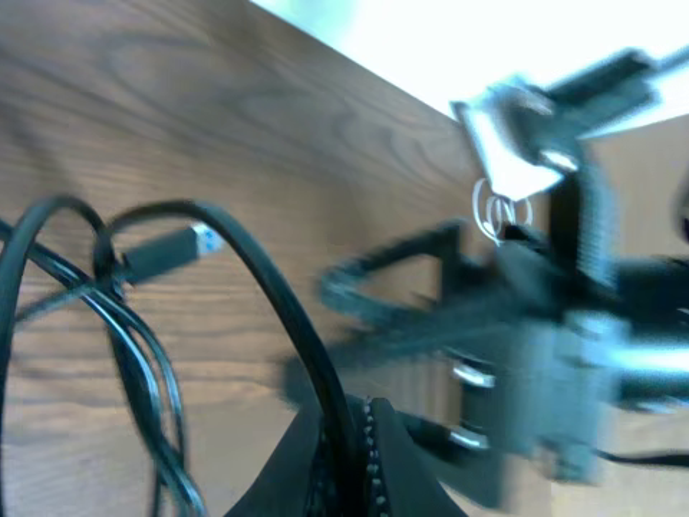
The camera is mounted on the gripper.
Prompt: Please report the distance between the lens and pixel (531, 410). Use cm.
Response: 13.1 cm from the camera.

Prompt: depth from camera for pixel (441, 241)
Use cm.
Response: Depth: 22.1 cm.

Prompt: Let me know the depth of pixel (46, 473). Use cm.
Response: It's about 26.3 cm away.

